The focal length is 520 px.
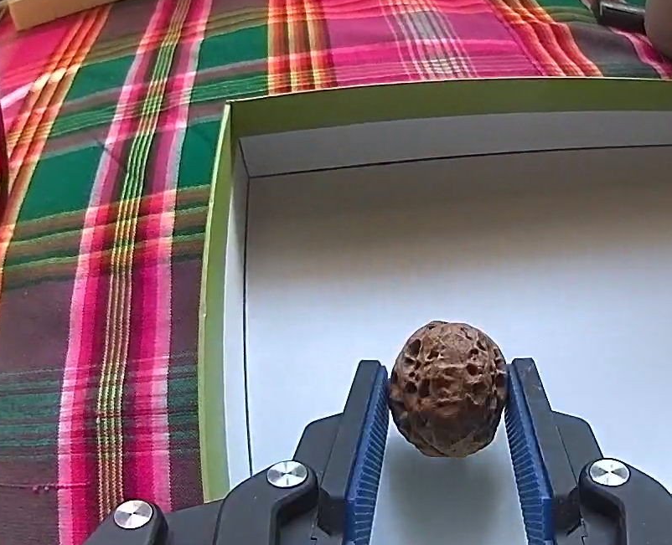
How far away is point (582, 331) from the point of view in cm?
13.8

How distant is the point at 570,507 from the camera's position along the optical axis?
6.8cm

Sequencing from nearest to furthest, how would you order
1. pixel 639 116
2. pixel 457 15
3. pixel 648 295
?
pixel 648 295
pixel 639 116
pixel 457 15

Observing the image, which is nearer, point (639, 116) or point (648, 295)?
point (648, 295)

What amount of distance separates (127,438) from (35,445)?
0.035 meters

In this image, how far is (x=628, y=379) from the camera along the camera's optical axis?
12.8cm

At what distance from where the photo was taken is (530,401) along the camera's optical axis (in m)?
0.093

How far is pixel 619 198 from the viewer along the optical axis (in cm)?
16.4

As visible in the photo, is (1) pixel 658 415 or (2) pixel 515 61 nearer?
(1) pixel 658 415

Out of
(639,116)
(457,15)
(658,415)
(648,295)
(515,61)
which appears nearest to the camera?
(658,415)

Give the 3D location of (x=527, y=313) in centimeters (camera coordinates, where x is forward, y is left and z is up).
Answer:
(14.3, -5.5, -1.2)

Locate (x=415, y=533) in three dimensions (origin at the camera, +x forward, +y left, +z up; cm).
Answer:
(11.3, -1.6, -6.3)

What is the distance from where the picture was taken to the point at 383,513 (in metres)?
0.116

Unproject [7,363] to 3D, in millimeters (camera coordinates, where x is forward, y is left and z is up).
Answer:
(149, 114, -32)

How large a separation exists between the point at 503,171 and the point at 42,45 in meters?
0.293

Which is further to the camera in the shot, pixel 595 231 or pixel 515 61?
pixel 515 61

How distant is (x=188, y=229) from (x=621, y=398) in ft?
0.480

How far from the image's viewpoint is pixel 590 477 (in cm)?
7.0

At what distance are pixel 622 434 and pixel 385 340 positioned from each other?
7.1 cm

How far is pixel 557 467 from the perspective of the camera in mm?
75

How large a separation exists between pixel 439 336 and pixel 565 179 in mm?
97

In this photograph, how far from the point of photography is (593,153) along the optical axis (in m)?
0.177

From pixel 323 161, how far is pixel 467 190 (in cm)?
5.1
